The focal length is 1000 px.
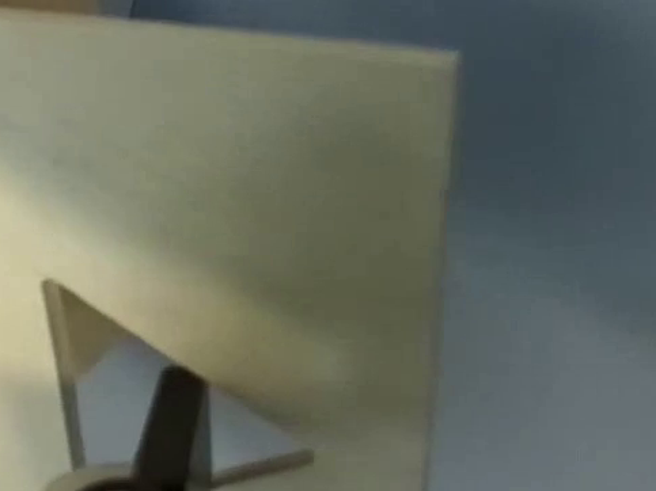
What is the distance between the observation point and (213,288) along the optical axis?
145 millimetres

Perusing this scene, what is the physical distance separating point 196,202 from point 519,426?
0.33 metres

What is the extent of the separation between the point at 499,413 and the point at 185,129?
1.101 feet

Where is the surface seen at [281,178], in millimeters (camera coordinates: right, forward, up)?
(-6, 132, 9)

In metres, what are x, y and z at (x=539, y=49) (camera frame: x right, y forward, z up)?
(0.084, 0.404, 0.078)

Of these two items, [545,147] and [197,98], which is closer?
[197,98]

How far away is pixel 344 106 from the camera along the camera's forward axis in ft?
0.41

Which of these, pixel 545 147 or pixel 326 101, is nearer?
pixel 326 101

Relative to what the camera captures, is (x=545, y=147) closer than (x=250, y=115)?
No

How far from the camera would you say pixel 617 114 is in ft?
1.29

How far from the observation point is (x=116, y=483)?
11.4 centimetres

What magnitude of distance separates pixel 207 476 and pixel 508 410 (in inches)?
12.45

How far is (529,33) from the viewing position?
1.332 feet

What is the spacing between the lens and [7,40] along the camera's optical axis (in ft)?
0.44

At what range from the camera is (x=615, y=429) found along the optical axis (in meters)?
0.42

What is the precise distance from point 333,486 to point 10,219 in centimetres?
6.5

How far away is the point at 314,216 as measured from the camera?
133 mm

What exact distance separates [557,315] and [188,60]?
12.58 inches

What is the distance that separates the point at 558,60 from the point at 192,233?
29.1 centimetres

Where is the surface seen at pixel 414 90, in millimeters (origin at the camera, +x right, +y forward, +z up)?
(10, 120, 19)

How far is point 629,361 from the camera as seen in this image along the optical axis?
0.41 meters
